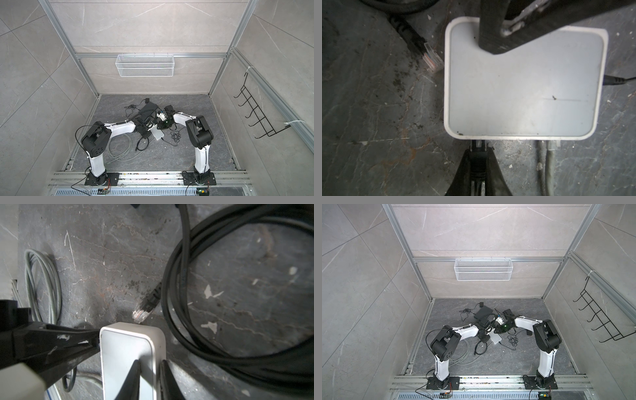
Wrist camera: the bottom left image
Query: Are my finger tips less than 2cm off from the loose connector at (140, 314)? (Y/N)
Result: N
